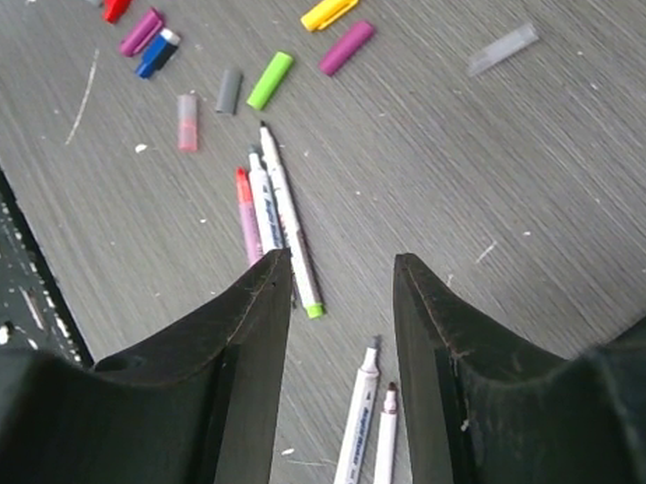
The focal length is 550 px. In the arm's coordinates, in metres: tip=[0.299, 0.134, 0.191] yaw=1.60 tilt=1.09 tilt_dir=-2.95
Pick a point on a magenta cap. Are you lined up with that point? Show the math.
Magenta cap: at (361, 31)
Where the gripper would land if lowered straight down: (434, 285)
Error right in the image ≈ -0.039 m
Error up in the image ≈ 0.159 m
Image right, in the arm's axes = (cos(yaw), sin(yaw)) = (cos(1.60), sin(1.60)) = (-0.029, 1.000)
Image up, in the arm's axes = (-sin(yaw), cos(yaw)) = (-1.000, -0.029)
Move = error right × image right + error up × image up = -0.039 × (-0.029, 1.000) + 0.159 × (-1.000, -0.029) = (-0.158, -0.044) m
Target = tip + move = (0.299, 0.134) + (-0.158, -0.044) = (0.141, 0.090) m
Length of the move = √((-0.158)² + (-0.044)²) = 0.164 m
Lined up (within 0.02 m)? 0.164 ≥ 0.02, so no
